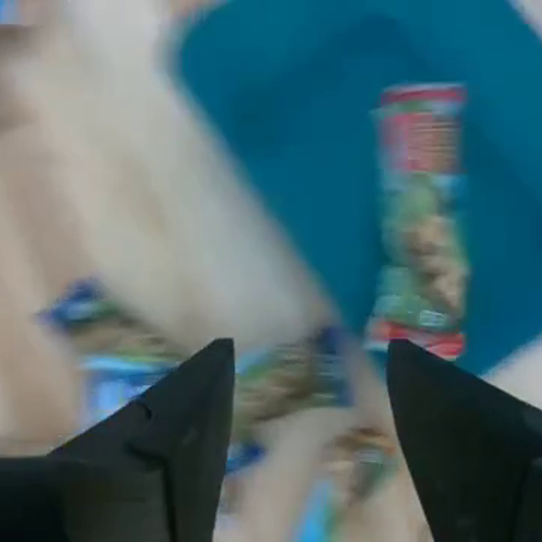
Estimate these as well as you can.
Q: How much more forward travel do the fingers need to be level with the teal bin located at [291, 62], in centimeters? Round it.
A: 18
